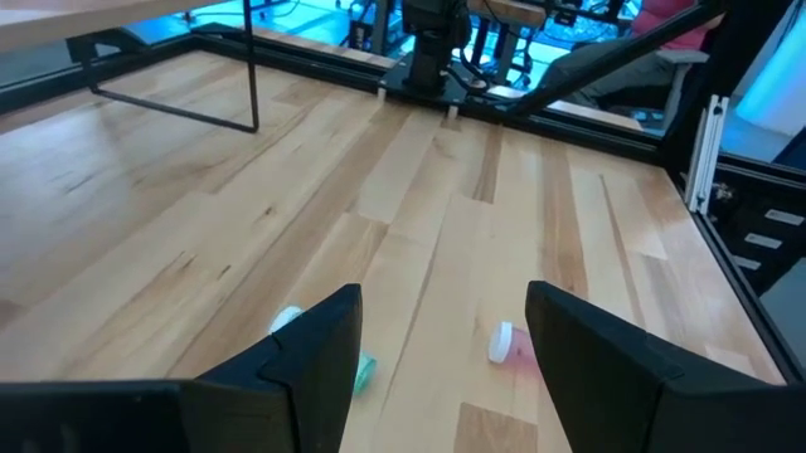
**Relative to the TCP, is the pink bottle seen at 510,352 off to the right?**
yes

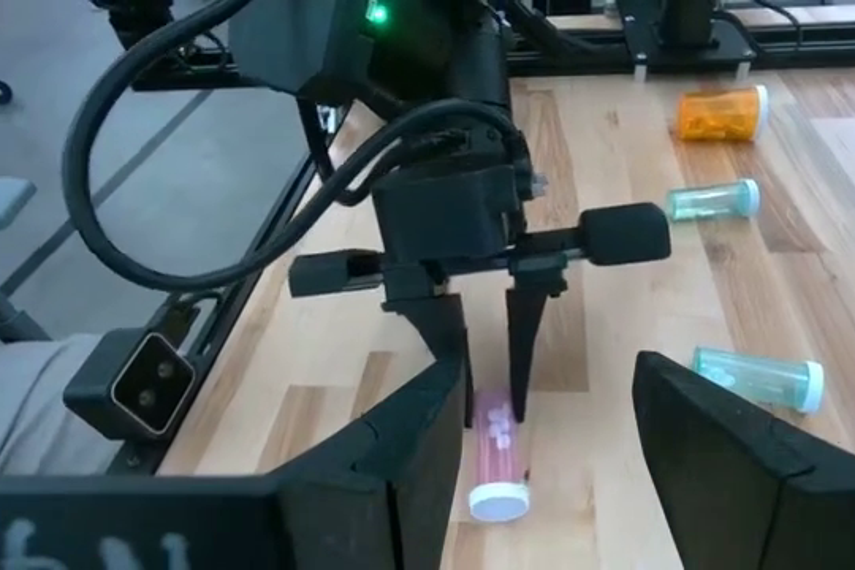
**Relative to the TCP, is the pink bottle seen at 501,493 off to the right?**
no

